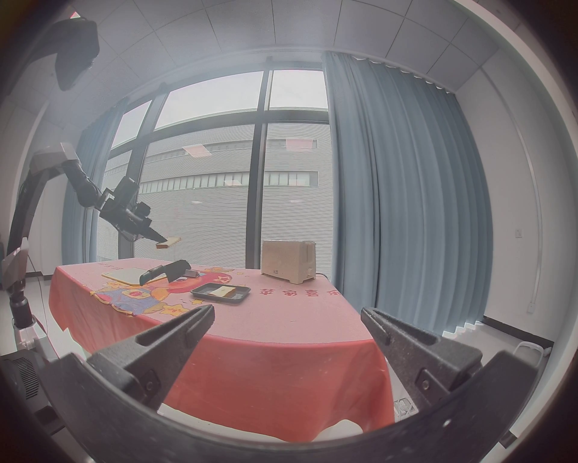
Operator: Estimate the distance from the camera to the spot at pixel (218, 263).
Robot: 47.8 inches
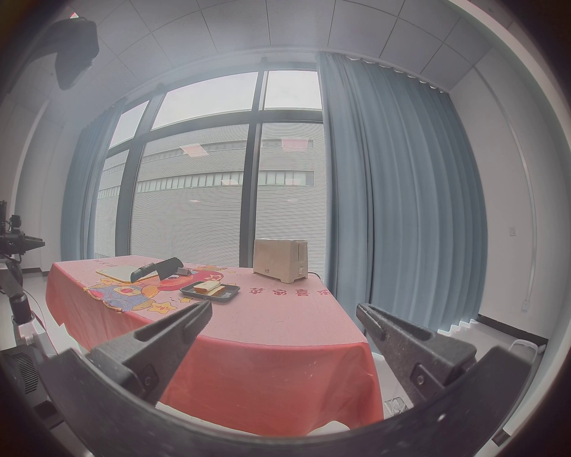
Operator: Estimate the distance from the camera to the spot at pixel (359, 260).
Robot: 32.8 inches
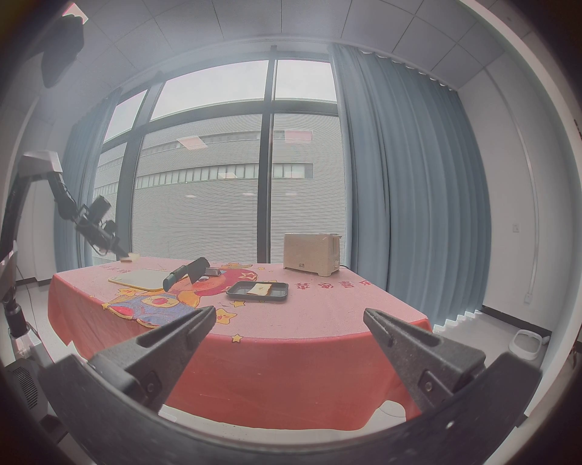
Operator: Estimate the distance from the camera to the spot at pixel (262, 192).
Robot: 41.0 inches
